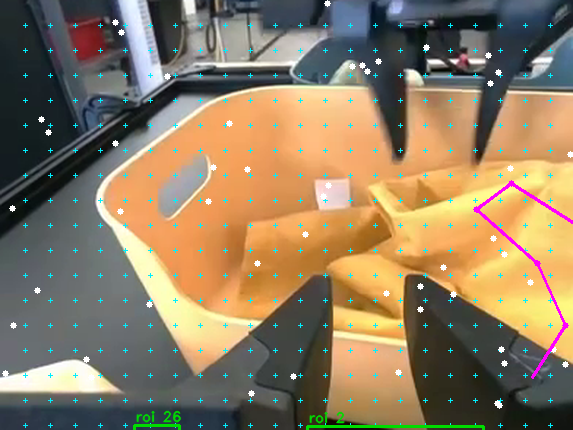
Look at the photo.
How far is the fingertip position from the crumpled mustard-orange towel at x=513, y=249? 135 millimetres
